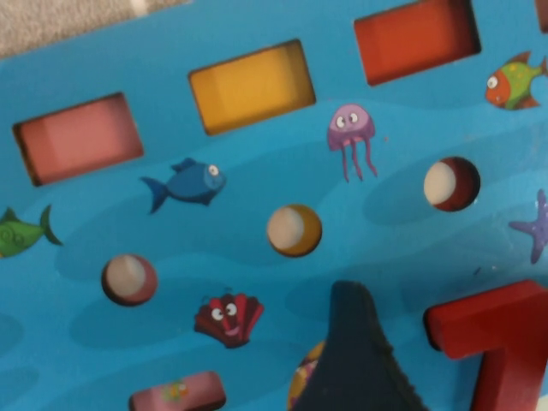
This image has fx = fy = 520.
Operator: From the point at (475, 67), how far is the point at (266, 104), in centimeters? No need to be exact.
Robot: 4
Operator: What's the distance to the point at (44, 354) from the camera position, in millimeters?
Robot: 117
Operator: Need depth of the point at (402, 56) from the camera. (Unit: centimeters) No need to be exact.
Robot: 11
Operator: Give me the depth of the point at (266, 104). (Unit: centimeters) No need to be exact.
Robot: 11
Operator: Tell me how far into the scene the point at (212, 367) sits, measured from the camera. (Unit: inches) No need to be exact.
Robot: 5
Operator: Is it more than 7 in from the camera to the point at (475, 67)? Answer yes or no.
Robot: no
